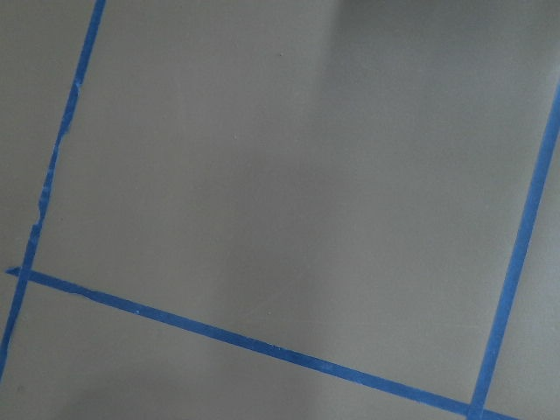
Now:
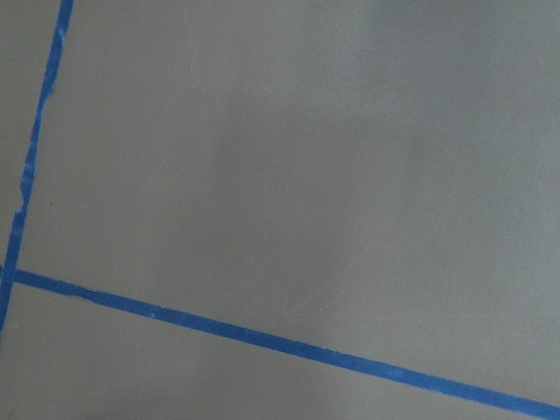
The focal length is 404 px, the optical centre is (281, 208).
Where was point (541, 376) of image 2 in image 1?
[441, 375]
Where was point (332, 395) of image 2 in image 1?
[276, 383]
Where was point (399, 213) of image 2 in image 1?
[335, 240]
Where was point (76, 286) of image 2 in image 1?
[78, 286]
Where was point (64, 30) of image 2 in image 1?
[80, 82]
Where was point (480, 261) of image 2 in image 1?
[396, 280]
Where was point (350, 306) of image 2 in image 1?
[293, 312]
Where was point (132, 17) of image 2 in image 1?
[134, 75]
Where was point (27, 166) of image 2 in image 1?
[45, 188]
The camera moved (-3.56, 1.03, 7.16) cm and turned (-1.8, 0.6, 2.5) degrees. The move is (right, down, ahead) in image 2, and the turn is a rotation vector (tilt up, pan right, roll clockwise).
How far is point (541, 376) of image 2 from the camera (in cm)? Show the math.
In image 1: (441, 375)
Lens distortion: small
Corrected for the turn = (441, 375) rotated by (1.8, -0.6, -2.5) degrees = (441, 353)
Disparity in x = 441 - 541 = -100 px
Pixels from centre = 441 - 281 = 160 px
Depth = (focal length * move right - pixels from centre * move ahead) / disparity = (404 * (-3.56) - 160 * 7.16) / (-100) = (-1438.24 - 1145.6) / (-100) = -2583.84 / (-100) = 25.8 cm
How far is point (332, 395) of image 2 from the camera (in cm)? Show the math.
In image 1: (276, 383)
Lens distortion: small
Corrected for the turn = (276, 383) rotated by (1.8, -0.6, -2.5) degrees = (279, 368)
Disparity in x = 279 - 332 = -53 px
Pixels from centre = 279 - 281 = -2 px
Depth = (focal length * move right - pixels from centre * move ahead) / disparity = (404 * (-3.56) - (-2) * 7.16) / (-53) = (-1438.24 - (-14.32)) / (-53) = -1423.92 / (-53) = 26.9 cm
